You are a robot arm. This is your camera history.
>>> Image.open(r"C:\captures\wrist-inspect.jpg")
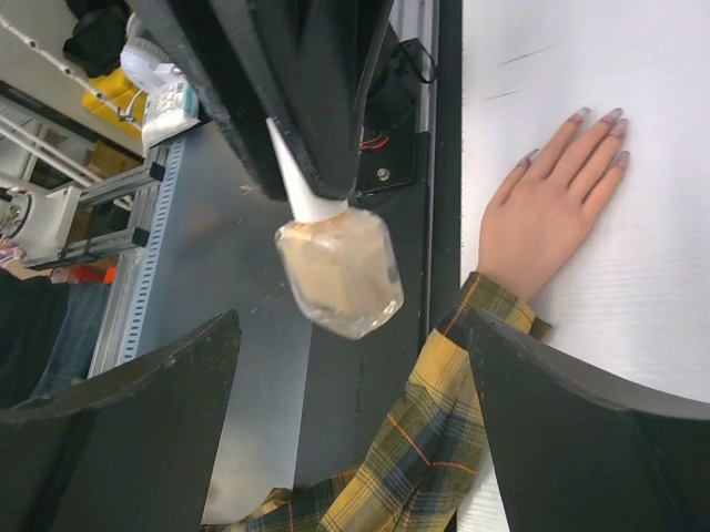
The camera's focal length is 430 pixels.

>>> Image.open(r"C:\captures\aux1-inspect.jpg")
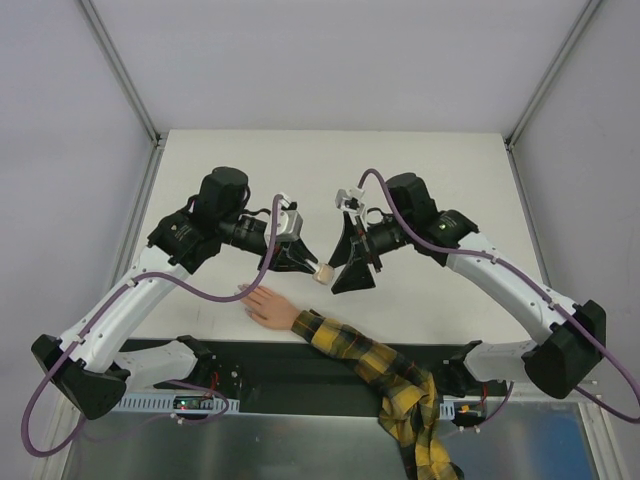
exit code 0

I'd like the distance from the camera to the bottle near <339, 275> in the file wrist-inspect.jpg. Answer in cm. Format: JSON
{"result_cm": 12.4}
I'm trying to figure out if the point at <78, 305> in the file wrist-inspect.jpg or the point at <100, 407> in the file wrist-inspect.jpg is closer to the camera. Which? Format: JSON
{"result": "point at <100, 407> in the file wrist-inspect.jpg"}
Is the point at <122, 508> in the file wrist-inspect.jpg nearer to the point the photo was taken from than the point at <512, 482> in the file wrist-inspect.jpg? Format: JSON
{"result": true}
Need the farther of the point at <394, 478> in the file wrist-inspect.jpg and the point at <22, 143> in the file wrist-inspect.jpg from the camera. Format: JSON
{"result": "point at <22, 143> in the file wrist-inspect.jpg"}
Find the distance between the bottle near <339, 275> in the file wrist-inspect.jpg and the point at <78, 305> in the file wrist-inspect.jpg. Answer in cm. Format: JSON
{"result_cm": 95.6}
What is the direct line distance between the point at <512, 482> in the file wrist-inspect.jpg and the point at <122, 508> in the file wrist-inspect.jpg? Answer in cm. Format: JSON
{"result_cm": 8.5}
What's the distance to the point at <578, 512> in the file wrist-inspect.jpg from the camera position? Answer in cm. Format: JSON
{"result_cm": 7.4}
